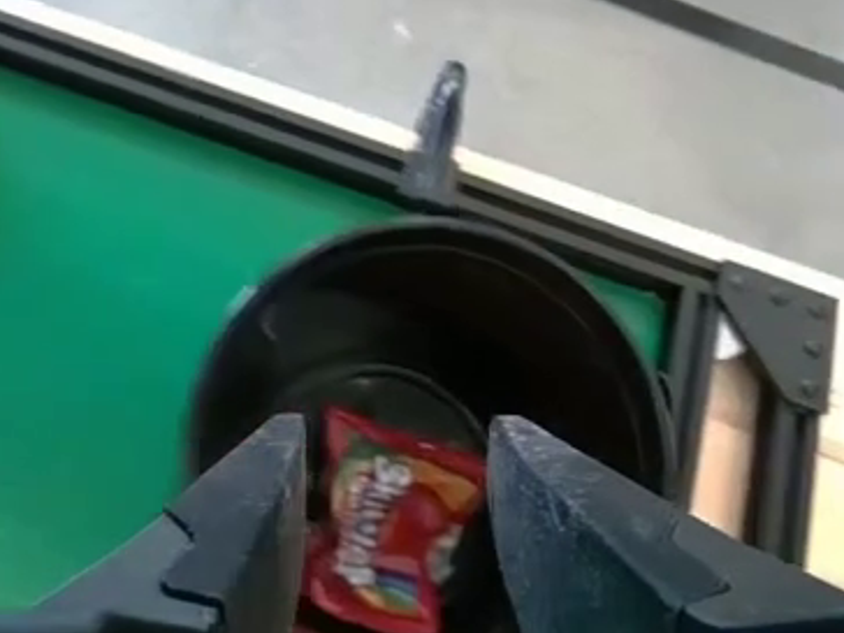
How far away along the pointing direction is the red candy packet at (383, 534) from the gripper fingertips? Close to 15.4 centimetres.
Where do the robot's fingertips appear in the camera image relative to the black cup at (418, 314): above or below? In the camera image, the robot's fingertips are below the black cup at (418, 314).
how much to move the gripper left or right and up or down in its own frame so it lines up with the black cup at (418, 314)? Move the gripper 1.7 centimetres right and 4.3 centimetres down.
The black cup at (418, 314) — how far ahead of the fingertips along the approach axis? 18.7 centimetres forward.
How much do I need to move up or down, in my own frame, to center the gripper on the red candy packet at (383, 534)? A correction of 12.3 centimetres down.
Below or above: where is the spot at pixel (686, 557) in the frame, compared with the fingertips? The spot at pixel (686, 557) appears below the fingertips in the frame.
